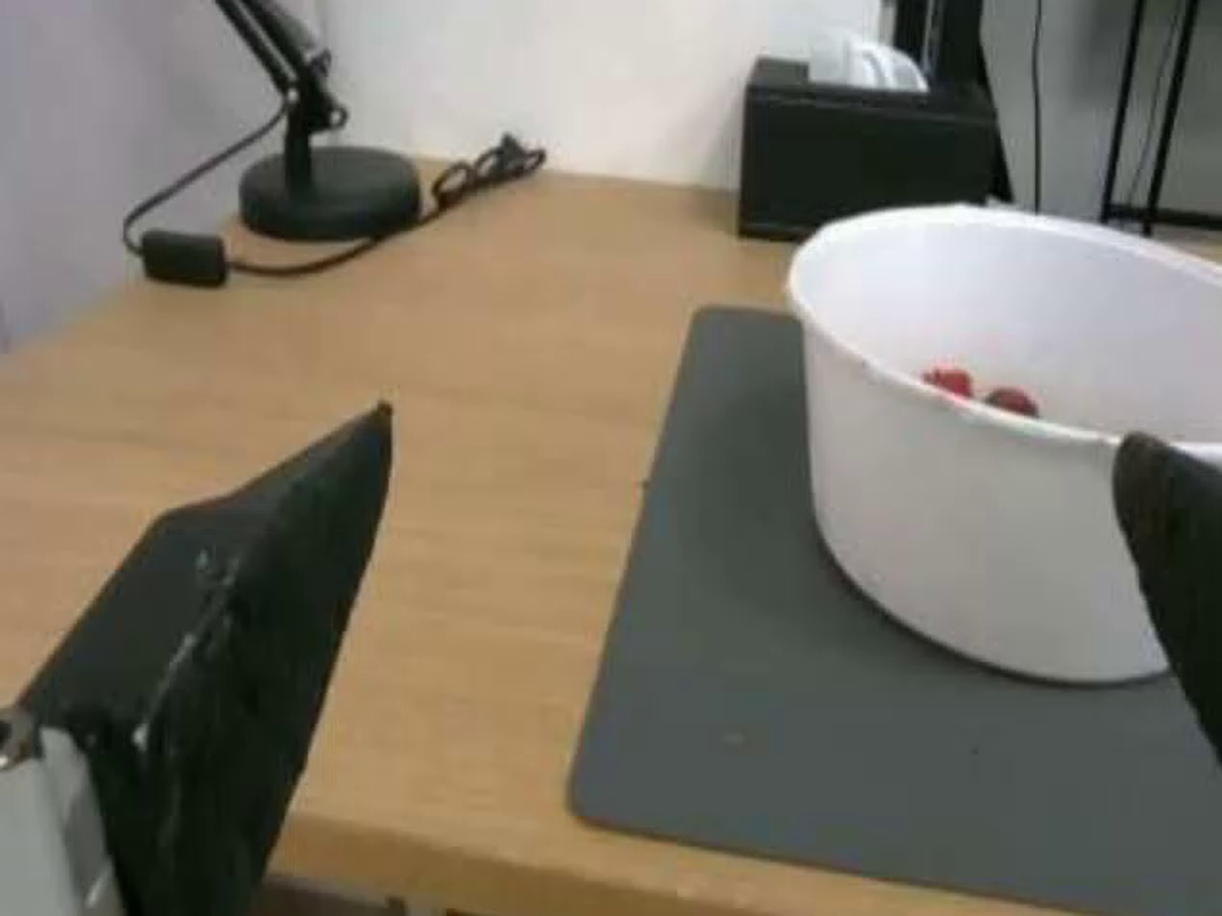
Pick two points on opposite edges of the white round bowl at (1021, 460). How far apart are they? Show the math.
Physical span ≈ 22.0 cm
Edge pixels: (954, 646), (1106, 230)
Span in the image = sqrt((1106 - 954)^2 + (646 - 230)^2) = 443 px
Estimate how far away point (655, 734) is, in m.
0.37
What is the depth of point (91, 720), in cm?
7.5
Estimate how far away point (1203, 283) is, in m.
0.47
